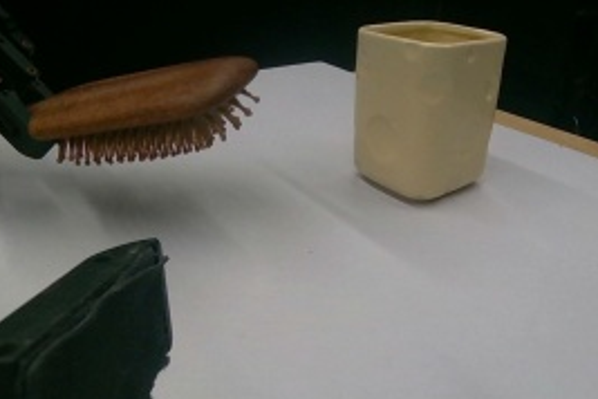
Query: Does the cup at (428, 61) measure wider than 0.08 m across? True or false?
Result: true
